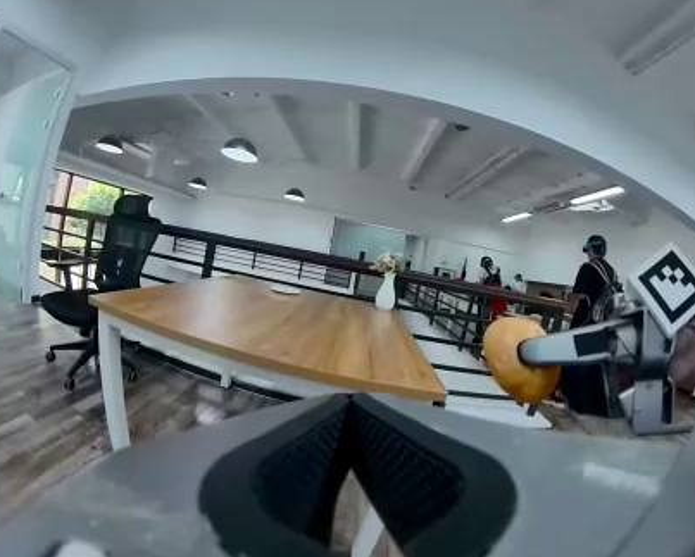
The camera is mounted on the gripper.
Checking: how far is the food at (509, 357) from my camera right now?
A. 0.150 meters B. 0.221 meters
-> B
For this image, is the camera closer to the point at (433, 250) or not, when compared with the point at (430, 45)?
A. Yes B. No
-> B
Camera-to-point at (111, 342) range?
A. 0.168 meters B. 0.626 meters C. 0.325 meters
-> B
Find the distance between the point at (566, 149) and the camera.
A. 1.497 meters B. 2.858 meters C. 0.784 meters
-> A
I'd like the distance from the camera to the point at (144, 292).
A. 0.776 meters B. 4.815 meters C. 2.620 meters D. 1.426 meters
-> A
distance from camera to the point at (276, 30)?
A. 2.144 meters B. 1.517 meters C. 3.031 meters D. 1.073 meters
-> B
